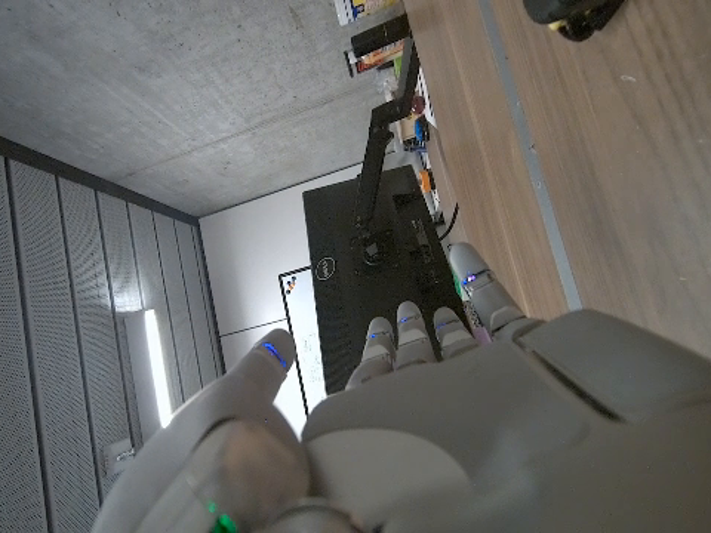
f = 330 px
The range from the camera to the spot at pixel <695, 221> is 0.4 feet.
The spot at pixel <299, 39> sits 4.1 feet from the camera.
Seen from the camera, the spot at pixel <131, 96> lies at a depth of 4.1 feet.
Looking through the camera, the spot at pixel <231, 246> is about 7.7 feet away.
